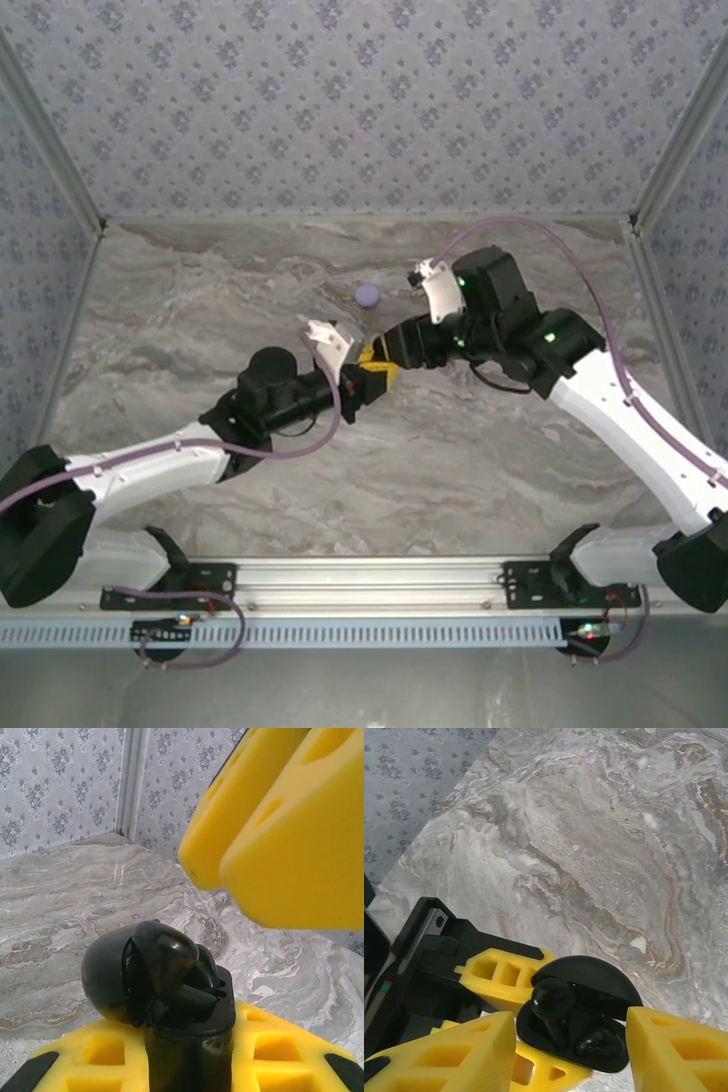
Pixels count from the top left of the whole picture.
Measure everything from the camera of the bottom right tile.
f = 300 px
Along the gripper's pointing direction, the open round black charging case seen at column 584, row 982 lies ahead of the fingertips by 1.9 cm.
